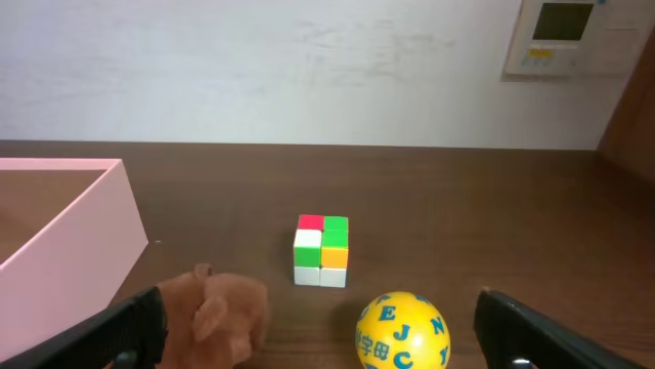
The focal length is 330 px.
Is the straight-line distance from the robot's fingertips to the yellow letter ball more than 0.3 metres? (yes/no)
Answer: No
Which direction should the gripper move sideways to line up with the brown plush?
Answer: Left
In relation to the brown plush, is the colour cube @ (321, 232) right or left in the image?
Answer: Right
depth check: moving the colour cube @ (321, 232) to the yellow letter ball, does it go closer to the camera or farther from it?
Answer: Closer
